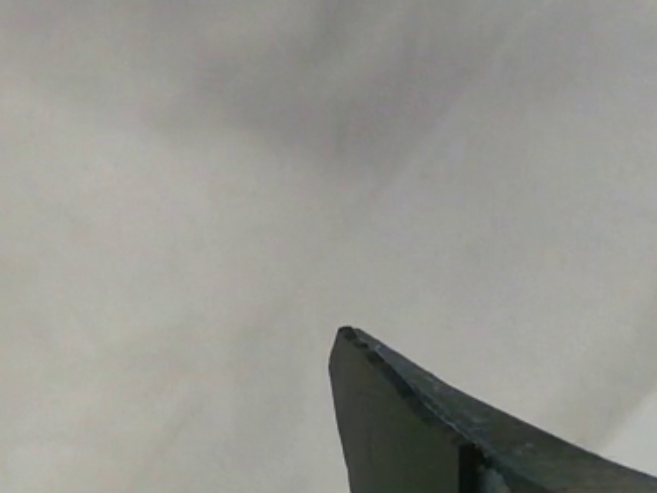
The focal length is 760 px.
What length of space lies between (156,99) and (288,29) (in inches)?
2.01

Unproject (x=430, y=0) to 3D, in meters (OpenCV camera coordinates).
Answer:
(0.033, -0.084, 0.273)

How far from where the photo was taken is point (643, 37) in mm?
296

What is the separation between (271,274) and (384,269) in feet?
0.138

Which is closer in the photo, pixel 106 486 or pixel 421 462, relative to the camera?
pixel 421 462

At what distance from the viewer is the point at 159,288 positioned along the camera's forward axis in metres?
0.274

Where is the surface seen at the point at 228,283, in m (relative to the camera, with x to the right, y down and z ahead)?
(-0.037, 0.014, 0.280)

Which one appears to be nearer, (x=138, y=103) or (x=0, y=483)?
(x=138, y=103)

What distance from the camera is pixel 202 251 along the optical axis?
0.275 metres

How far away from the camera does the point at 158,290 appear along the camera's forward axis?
0.900 ft

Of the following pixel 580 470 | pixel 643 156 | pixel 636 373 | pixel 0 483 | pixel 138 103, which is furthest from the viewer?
pixel 636 373

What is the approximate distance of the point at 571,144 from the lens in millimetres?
299

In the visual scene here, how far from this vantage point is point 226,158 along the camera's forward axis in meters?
0.269

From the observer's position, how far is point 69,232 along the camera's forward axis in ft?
0.856

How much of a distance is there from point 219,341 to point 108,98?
9.9cm

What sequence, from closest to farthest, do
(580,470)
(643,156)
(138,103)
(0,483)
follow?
(580,470) → (138,103) → (0,483) → (643,156)

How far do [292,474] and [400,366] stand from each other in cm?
19.8

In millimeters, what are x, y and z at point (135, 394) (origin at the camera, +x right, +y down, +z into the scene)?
(-73, 57, 282)

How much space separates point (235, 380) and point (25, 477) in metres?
0.091

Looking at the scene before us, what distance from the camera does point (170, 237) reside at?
0.888 feet

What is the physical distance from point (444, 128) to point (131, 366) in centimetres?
14.3

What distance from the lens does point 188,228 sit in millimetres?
271

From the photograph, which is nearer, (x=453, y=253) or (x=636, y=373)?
(x=453, y=253)
